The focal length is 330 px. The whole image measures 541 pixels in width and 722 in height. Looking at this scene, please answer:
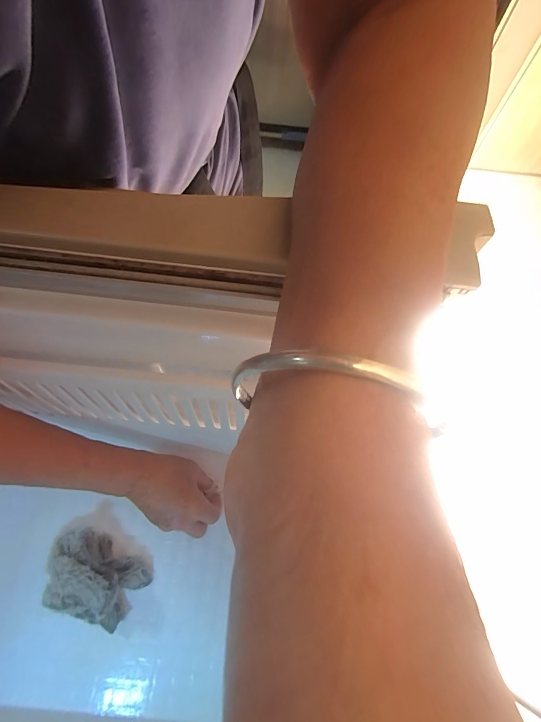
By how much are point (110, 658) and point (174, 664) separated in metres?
0.073

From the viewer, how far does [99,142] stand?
18.3 cm

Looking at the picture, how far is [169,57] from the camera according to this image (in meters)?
0.180

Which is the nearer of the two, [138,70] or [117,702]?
[138,70]

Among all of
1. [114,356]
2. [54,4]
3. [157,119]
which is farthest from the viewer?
[114,356]

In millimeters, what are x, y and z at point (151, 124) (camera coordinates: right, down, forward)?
(-72, -144, 204)

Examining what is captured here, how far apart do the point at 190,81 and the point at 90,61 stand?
0.062m

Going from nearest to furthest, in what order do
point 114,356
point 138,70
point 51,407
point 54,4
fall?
point 54,4
point 138,70
point 114,356
point 51,407

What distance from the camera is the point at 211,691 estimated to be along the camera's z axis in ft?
1.182

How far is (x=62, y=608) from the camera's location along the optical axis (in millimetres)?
348

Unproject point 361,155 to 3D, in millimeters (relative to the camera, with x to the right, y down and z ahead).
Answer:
(31, -71, 116)

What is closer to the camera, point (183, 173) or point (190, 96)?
point (190, 96)

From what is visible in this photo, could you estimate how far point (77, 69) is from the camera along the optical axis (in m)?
0.155

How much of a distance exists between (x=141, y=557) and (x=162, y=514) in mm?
104

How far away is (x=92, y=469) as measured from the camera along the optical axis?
312 millimetres

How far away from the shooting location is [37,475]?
10.94 inches

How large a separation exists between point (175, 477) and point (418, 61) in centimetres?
37.6

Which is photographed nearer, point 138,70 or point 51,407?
point 138,70

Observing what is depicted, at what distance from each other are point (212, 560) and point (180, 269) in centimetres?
38.8

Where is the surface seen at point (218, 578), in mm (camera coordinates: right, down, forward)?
(-63, 265, 407)

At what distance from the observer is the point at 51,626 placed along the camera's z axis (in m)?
0.388

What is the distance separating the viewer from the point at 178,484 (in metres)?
0.364

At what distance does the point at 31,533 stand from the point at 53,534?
2.5cm
